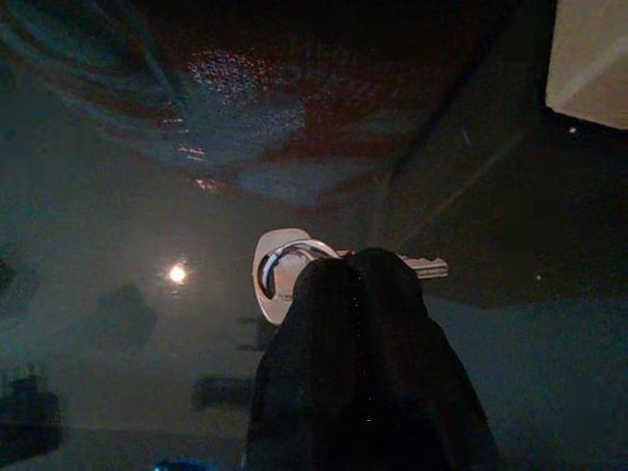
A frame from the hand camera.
Prompt: Distance of the spot at column 388, row 337 from the lens?
Response: about 6.5cm

Prompt: What is the depth value of the spot at column 340, row 352?
Response: about 6.3cm

Prompt: How far does the spot at column 378, row 350 sit from the spot at column 340, row 352?
Response: about 0.6cm

